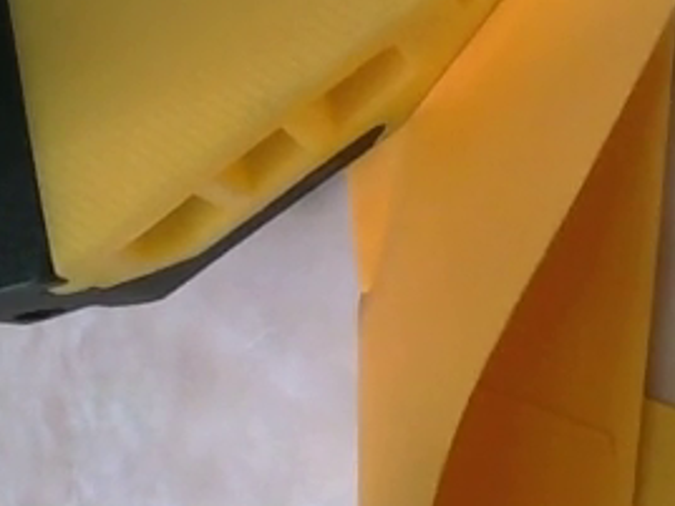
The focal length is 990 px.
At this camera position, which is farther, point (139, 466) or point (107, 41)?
point (139, 466)

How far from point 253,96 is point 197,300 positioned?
0.229 ft

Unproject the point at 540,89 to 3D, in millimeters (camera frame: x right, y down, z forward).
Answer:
(18, -14, 87)

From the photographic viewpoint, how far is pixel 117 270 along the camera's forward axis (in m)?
0.095

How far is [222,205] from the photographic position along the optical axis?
9.5cm

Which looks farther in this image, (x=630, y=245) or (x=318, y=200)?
(x=318, y=200)

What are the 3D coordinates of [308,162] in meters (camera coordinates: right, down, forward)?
(-0.003, -0.009, 0.096)

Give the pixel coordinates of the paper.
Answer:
[547, 376]

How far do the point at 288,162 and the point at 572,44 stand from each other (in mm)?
28

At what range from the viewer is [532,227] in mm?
84

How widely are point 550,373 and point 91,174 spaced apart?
4.5 centimetres

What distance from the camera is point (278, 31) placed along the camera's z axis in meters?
0.088

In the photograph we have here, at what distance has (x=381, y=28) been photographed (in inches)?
3.40

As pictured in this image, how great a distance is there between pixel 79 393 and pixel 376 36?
0.420 ft

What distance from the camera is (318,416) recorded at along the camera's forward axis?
0.417 feet

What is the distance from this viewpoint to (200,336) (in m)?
0.153

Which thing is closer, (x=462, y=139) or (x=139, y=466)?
(x=462, y=139)

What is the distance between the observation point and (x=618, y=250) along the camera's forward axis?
0.275 feet
